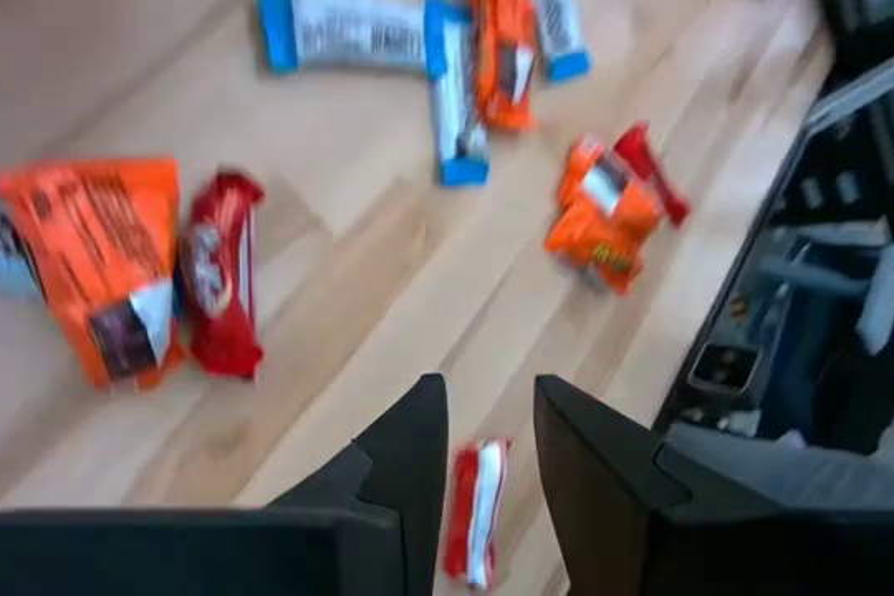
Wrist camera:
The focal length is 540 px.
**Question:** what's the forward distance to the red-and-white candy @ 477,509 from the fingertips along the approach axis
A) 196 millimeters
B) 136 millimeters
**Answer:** B

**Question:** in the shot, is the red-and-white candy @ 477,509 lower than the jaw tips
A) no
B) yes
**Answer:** B

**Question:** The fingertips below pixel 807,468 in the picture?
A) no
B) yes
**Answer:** A

